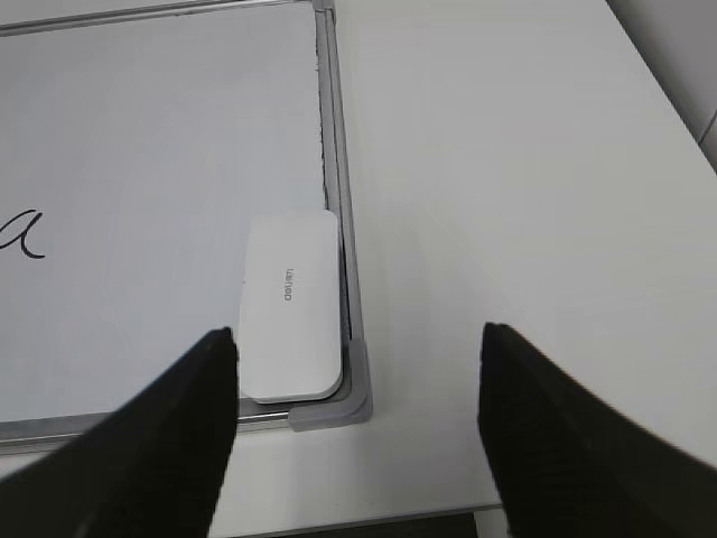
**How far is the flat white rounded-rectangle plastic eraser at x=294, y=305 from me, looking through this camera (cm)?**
Approx. 32.5 cm

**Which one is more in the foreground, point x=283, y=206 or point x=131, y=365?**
Point x=131, y=365

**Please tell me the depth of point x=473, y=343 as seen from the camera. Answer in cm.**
Approx. 34.3 cm

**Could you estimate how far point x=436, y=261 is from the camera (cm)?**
Approx. 37.9 cm

